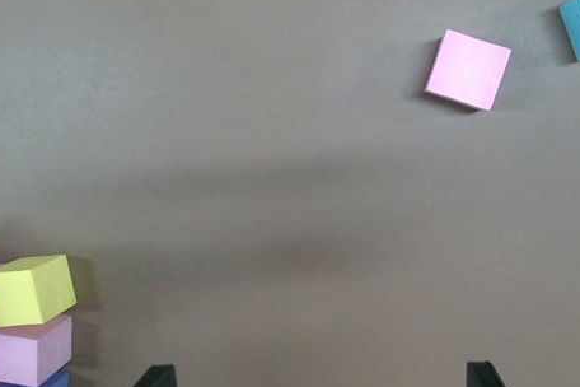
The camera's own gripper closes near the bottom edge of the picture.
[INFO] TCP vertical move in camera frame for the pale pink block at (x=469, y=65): Up
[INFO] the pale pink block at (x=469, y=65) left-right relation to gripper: Right
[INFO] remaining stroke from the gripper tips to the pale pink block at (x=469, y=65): 30.7 cm
